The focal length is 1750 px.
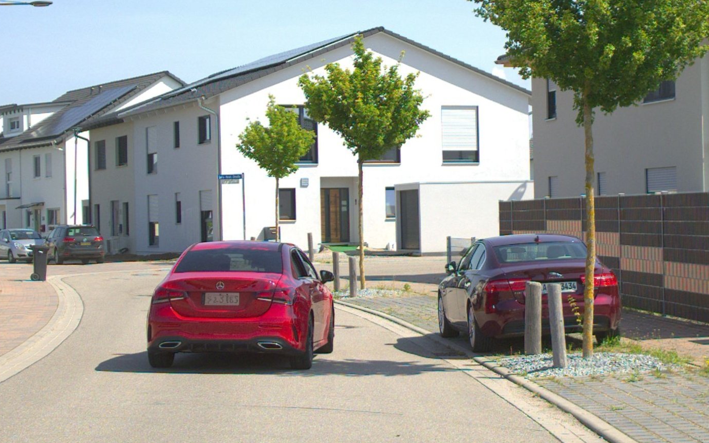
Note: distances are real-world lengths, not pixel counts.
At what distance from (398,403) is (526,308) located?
542 cm

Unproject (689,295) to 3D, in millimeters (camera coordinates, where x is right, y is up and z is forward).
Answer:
(4962, -1081, 25952)

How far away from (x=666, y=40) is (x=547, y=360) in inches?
152

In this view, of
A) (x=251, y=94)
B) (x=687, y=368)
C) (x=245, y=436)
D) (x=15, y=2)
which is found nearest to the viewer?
(x=245, y=436)

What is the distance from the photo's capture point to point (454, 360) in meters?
21.2

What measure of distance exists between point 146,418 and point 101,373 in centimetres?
448

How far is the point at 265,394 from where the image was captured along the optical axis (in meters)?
16.5

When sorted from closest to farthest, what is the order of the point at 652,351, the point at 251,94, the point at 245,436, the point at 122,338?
the point at 245,436 < the point at 652,351 < the point at 122,338 < the point at 251,94

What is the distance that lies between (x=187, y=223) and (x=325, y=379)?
5244 cm

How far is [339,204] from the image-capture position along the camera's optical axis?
66847 mm

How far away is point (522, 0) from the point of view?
18.2 m

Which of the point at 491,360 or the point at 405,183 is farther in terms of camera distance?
the point at 405,183

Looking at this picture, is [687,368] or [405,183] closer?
[687,368]

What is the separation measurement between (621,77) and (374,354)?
17.5ft

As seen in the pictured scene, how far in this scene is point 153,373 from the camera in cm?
1883

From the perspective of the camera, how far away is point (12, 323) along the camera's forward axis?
27319 millimetres

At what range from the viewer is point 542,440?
1302 centimetres

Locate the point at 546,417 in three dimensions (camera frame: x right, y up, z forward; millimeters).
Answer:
(1606, -1626, 14666)

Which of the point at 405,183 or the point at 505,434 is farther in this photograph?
the point at 405,183

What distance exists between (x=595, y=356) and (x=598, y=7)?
14.1 feet

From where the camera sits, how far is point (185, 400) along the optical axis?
15.8 m

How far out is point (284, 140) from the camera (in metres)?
56.5

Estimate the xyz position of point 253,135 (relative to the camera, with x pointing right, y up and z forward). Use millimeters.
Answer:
(-3732, 3142, 64594)
